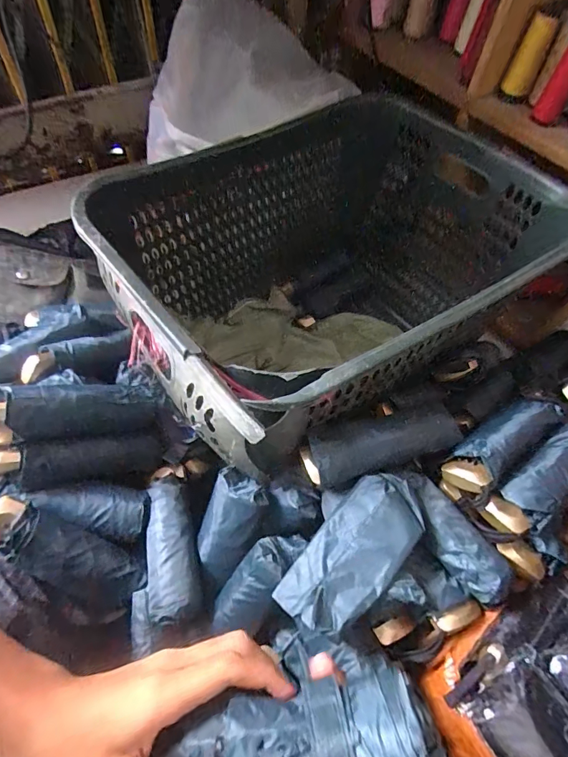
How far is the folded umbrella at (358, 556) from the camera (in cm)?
40.1
